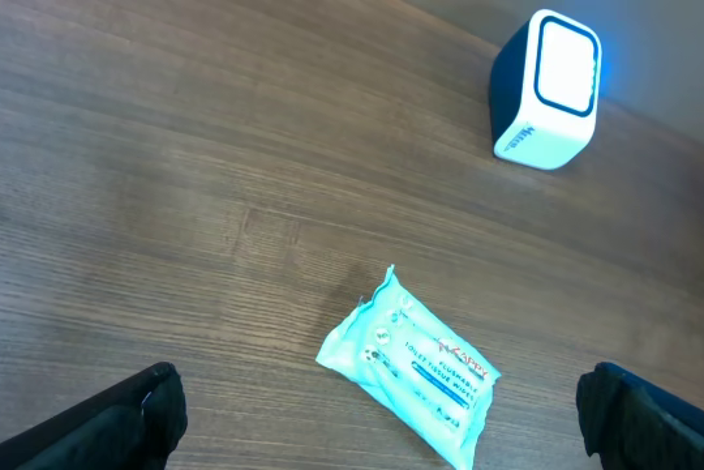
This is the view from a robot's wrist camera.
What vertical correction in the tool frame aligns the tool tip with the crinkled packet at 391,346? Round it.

Down by 5 in.

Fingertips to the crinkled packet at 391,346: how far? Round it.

7 in.

